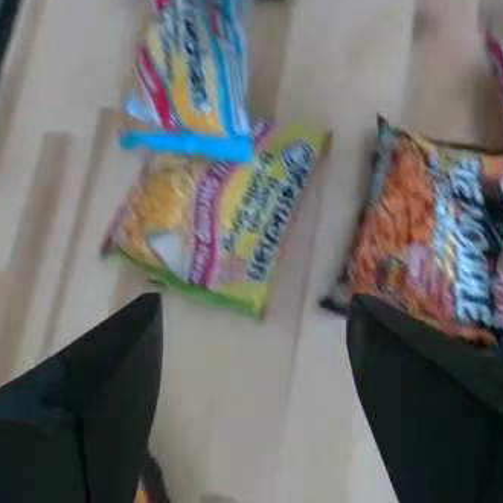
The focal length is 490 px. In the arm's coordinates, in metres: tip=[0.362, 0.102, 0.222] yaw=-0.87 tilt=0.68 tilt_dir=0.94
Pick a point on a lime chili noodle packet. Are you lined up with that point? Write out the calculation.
Lime chili noodle packet: pixel (208, 211)
Going straight down, the gripper lands at: (294, 362)
Gap right in the image ≈ -0.049 m
Gap up in the image ≈ 0.091 m
Image right, in the arm's axes = (cos(yaw), sin(yaw)) = (cos(-0.87), sin(-0.87)) = (0.645, -0.764)
Image up, in the arm's axes = (-sin(yaw), cos(yaw)) = (0.764, 0.645)
Move = gap right · image right + gap up · image up = -0.049 · (0.645, -0.764) + 0.091 · (0.764, 0.645) = (0.038, 0.096) m
Goal = tip + move = (0.362, 0.102) + (0.038, 0.096) = (0.400, 0.198) m
Distance to move = √(0.038² + 0.096²) = 0.103 m
Lined up (within 0.02 m)? 0.103 ≥ 0.02, so no
